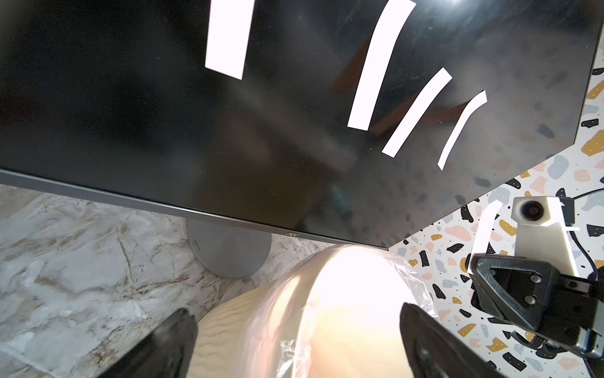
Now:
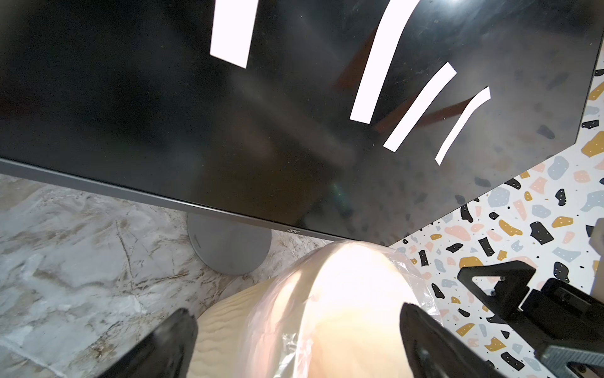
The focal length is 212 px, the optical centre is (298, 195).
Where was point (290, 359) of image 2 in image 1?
[288, 366]
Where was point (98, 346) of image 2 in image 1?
[100, 351]
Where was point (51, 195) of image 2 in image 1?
[51, 202]
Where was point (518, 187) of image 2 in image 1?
[518, 187]
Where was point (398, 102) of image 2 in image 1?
[395, 106]
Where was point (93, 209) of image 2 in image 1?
[93, 214]
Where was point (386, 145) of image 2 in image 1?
[385, 149]
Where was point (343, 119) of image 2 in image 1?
[341, 124]
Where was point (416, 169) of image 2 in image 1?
[415, 172]
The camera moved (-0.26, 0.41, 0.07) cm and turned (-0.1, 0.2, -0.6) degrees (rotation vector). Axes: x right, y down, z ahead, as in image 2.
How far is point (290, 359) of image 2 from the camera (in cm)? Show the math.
Same point in image 1: (288, 366)
Lens distortion: small, but non-square pixels can throw off triangulation
Depth ≈ 13.4 cm
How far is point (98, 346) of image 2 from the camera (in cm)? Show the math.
Same point in image 1: (100, 351)
Lens distortion: small, but non-square pixels can throw off triangulation
Depth ≈ 27.5 cm
